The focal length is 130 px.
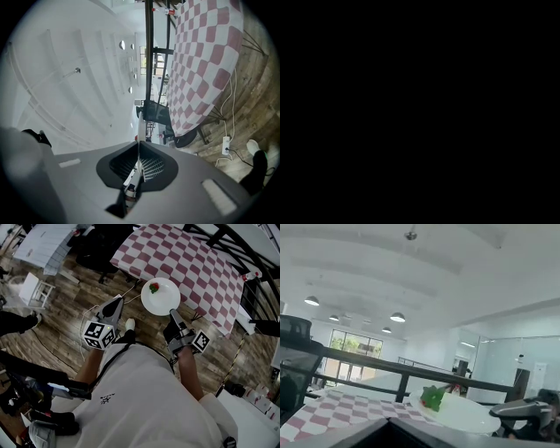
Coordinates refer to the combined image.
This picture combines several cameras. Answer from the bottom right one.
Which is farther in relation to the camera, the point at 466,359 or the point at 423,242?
the point at 466,359

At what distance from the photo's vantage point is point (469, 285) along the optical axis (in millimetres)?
3501

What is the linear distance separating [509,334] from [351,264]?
5.332 meters

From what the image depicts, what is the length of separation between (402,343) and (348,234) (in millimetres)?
4713

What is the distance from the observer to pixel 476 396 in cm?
429.7

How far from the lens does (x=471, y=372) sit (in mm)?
4655

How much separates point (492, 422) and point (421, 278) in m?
4.524

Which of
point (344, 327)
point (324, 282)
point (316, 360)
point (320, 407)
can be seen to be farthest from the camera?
point (344, 327)

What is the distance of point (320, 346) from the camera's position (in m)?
0.751

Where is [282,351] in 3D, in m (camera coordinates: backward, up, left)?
(-0.607, -0.078, 0.911)

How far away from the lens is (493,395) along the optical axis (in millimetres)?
3762

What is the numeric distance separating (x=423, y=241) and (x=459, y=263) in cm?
113.7

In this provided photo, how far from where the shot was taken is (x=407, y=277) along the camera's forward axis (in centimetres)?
427.3

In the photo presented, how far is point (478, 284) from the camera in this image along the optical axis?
3169 millimetres

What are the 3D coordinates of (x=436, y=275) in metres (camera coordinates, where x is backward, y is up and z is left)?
(-4.116, 1.833, -0.542)

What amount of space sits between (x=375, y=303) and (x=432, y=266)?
2698 millimetres

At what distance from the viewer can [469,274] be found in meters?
3.529

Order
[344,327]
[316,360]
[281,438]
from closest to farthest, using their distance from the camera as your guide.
[281,438], [316,360], [344,327]

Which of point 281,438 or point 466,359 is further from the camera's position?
point 466,359

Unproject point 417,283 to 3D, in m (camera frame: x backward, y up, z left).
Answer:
(-4.503, 1.750, 0.031)

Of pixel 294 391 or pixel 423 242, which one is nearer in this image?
pixel 294 391

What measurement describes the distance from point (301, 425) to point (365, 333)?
6.462 meters

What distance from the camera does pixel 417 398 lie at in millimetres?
214
